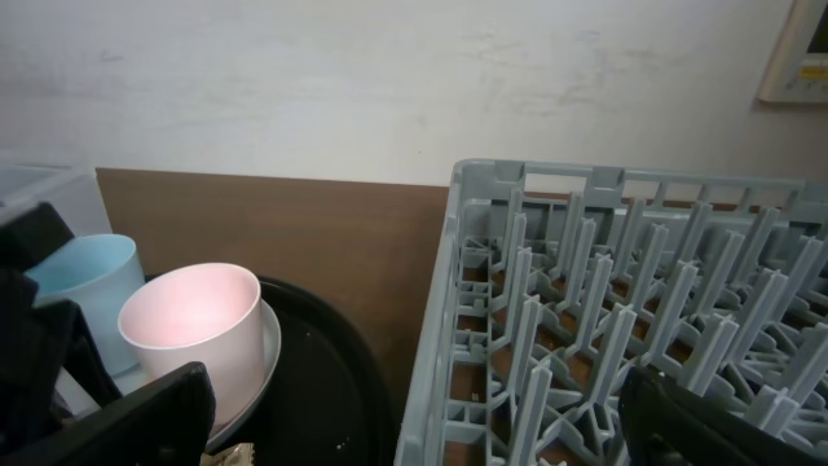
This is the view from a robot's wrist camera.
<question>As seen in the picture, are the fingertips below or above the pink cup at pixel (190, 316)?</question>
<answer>In the picture, the fingertips are below the pink cup at pixel (190, 316).</answer>
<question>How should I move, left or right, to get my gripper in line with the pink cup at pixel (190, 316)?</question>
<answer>I'm going with left.</answer>
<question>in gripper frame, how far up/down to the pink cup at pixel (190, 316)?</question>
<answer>The up/down move of the end effector in its own frame that lines it up with the pink cup at pixel (190, 316) is 94 millimeters down.</answer>
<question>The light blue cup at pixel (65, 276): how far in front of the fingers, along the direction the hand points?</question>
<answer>The light blue cup at pixel (65, 276) is 183 millimeters ahead.</answer>
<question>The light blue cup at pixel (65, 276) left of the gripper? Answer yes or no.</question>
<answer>Yes</answer>
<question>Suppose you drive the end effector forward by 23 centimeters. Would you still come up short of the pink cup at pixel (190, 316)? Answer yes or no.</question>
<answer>No</answer>
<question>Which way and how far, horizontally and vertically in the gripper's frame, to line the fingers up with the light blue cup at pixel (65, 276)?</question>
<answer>The sideways and vertical offset from the gripper's axis to the light blue cup at pixel (65, 276) is 247 millimeters to the left and 80 millimeters down.</answer>
